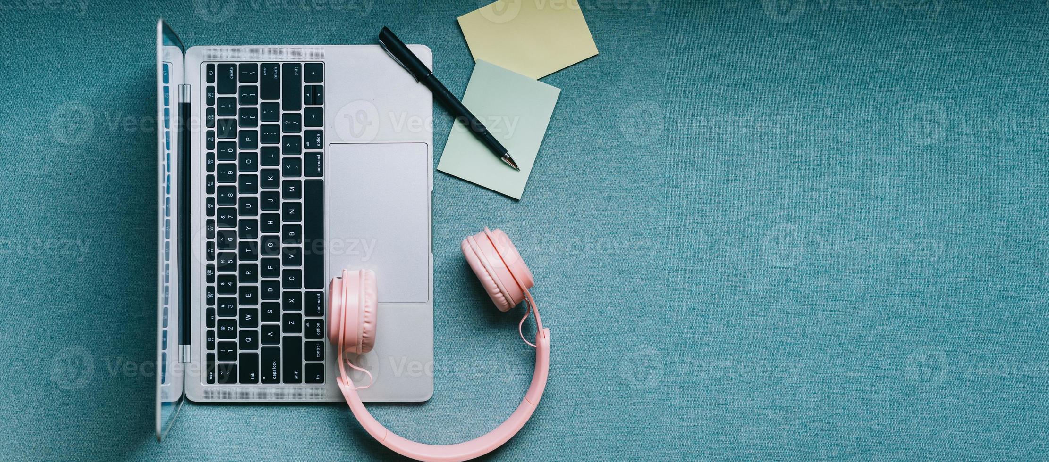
1. Width across the black pen, please. Measure in m.
It measures about 0.011 metres.
2. Width across the green sticky note @ (504, 123), please. Measure in m.
It measures about 0.075 metres.
3. Width across the silver laptop, please. Measure in m.
It measures about 0.297 metres.
